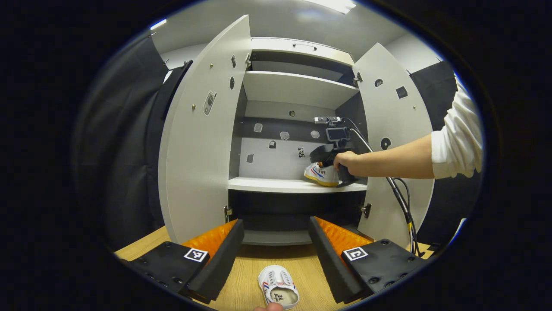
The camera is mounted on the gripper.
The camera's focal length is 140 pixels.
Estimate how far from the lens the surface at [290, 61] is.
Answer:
The surface at [290, 61] sits about 50.8 cm away.
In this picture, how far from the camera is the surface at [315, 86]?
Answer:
Looks like 49.4 cm.
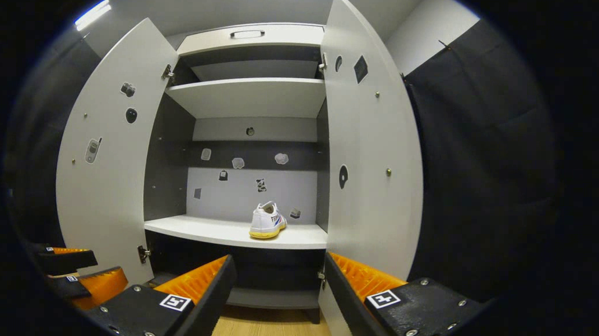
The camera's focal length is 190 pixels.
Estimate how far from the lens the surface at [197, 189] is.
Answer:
The surface at [197, 189] sits about 63.3 cm away.
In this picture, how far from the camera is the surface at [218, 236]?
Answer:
Looks like 37.6 cm.
